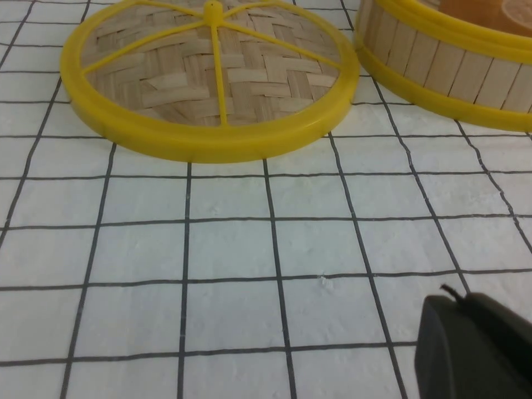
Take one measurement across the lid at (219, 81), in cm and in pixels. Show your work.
Real size ≈ 20.4 cm
Endpoints: (64, 81), (357, 81)
Apparent size = 357 − 64 = 293 px
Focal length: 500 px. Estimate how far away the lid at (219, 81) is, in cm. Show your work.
Distance = focal length × real size / apparent size = 500 × 20.4 / 293 = 34.8 cm
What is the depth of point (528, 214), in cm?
30.2
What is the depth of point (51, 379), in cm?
21.2
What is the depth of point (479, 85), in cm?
34.4
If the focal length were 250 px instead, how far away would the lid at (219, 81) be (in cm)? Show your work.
Distance = focal length × real size / apparent size = 250 × 20.4 / 293 = 17.4 cm
